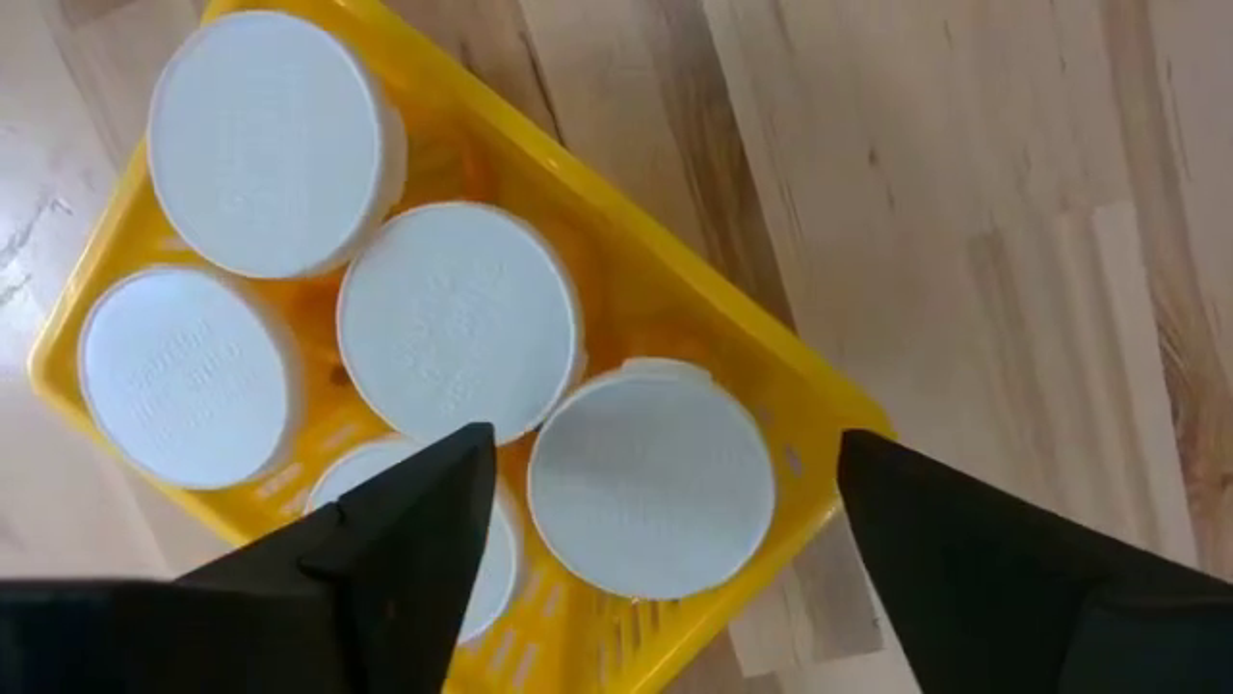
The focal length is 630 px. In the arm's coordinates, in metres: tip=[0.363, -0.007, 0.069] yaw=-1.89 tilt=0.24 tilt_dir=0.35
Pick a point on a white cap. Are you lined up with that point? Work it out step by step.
White cap: at (185, 357)
Spot straight below the gripper: (678, 461)
Error right in the picture ~ -0.089 m
Error up in the picture ~ 0.018 m
Picture right, in the arm's axes = (cos(yaw), sin(yaw)) = (cos(-1.89), sin(-1.89)) = (-0.314, -0.949)
Picture up, in the arm's axes = (-sin(yaw), cos(yaw)) = (0.949, -0.314)
Move = error right * picture right + error up * picture up = -0.089 * (-0.314, -0.949) + 0.018 * (0.949, -0.314) = (0.045, 0.079) m
New position = tip + move = (0.363, -0.007) + (0.045, 0.079) = (0.408, 0.072) m
Length of the move = sqrt(0.045**2 + 0.079**2) = 0.091 m
Lined up (within 0.02 m)? 0.091 >= 0.02, so no
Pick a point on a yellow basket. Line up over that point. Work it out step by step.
Yellow basket: at (575, 637)
Spot straight below the gripper: (678, 461)
Error right in the picture ~ -0.026 m
Error up in the picture ~ -0.054 m
Picture right, in the arm's axes = (cos(yaw), sin(yaw)) = (cos(-1.89), sin(-1.89)) = (-0.314, -0.949)
Picture up, in the arm's axes = (-sin(yaw), cos(yaw)) = (0.949, -0.314)
Move = error right * picture right + error up * picture up = -0.026 * (-0.314, -0.949) + (-0.054) * (0.949, -0.314) = (-0.043, 0.042) m
New position = tip + move = (0.363, -0.007) + (-0.043, 0.042) = (0.320, 0.035) m
Length of the move = sqrt((-0.043)**2 + 0.042**2) = 0.060 m
Lined up before the move (within 0.02 m)? 0.060 >= 0.02, so no
